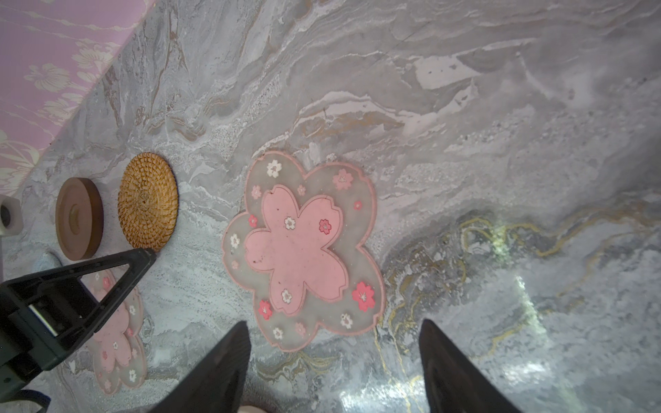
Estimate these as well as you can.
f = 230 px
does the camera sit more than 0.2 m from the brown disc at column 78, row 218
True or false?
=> True.
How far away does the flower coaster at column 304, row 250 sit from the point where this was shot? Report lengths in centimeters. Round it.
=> 19 cm.
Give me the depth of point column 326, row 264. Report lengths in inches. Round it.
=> 7 in.
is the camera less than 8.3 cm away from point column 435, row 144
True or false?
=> False.
